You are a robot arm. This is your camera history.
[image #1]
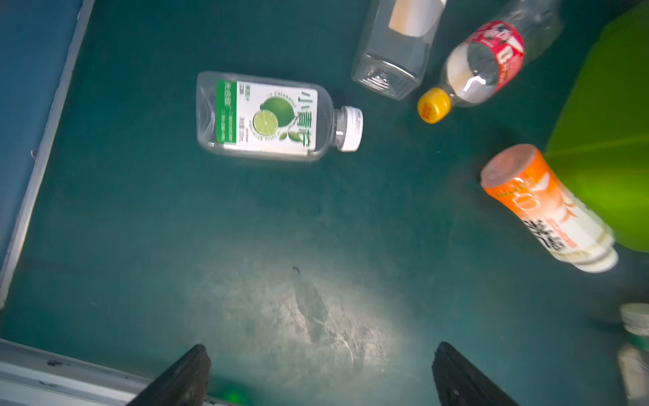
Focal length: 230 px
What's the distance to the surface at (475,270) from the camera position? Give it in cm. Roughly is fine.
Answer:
Approximately 31cm.
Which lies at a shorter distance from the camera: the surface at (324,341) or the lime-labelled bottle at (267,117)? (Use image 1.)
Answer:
The lime-labelled bottle at (267,117) is closer to the camera.
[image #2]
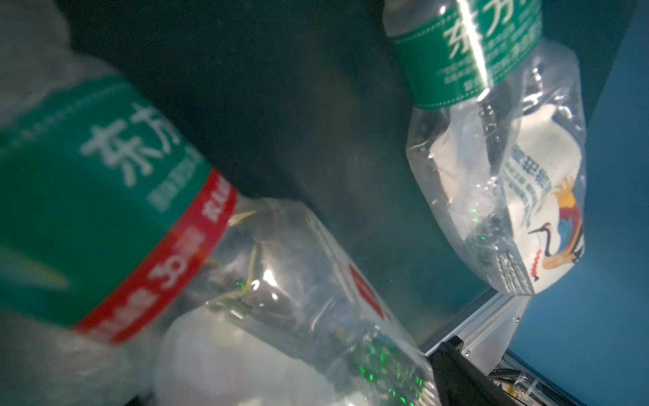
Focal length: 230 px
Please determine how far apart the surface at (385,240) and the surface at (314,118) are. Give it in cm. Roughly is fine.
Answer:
The distance is about 8cm.
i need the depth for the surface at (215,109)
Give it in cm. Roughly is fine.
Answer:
I'd estimate 7cm.
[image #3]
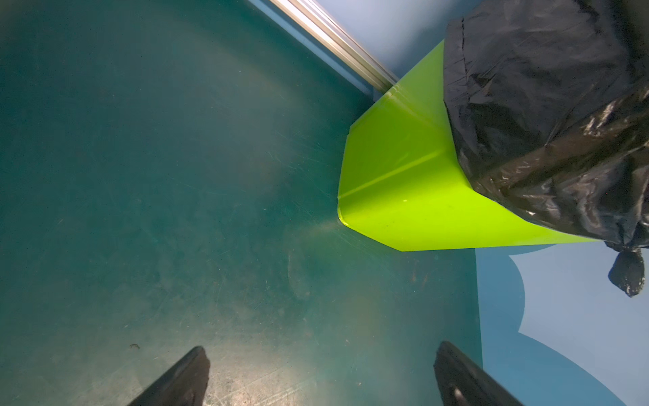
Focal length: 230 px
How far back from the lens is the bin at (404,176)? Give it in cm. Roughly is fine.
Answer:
Approximately 31cm.
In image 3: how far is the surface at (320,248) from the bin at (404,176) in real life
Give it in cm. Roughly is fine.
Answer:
approx 18cm
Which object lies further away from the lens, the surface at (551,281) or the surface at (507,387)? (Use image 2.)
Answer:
The surface at (507,387) sits farther back.
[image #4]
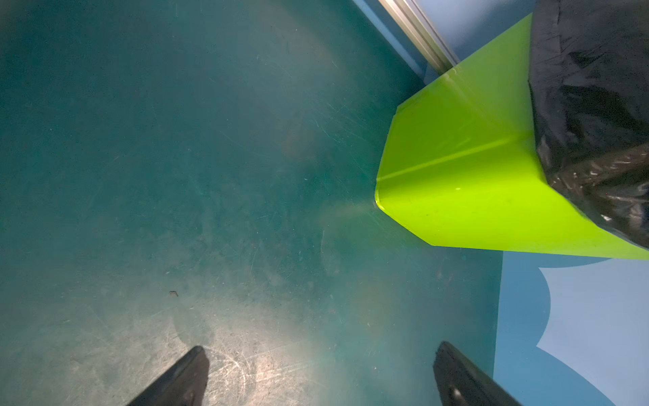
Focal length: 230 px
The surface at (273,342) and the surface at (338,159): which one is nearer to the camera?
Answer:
Should be the surface at (273,342).
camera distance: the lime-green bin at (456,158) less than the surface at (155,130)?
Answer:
Nope
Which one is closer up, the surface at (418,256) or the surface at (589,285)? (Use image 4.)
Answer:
The surface at (418,256) is nearer the lens.
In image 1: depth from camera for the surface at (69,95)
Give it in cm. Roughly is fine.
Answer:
It's 22cm away.
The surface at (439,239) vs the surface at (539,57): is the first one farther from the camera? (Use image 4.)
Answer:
Yep
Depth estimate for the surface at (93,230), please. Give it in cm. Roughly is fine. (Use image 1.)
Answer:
That's 24cm.
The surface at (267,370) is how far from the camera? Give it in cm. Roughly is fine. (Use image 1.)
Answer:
28cm from the camera.
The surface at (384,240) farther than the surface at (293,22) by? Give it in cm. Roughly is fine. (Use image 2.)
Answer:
Around 7cm, I think.
